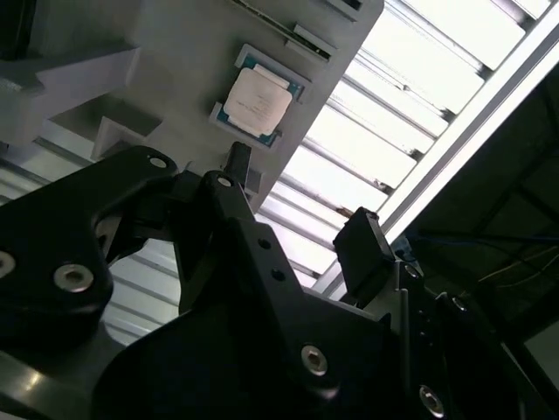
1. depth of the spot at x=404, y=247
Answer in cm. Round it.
Roughly 132 cm.
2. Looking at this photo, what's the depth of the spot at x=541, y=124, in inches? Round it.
43 in or so.
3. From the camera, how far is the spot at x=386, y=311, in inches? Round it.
About 4 in from the camera.
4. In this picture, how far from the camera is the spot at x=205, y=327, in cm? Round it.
7 cm.
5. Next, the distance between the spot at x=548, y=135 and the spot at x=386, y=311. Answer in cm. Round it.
134 cm or so.
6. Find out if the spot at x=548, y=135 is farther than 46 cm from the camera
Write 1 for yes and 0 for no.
1
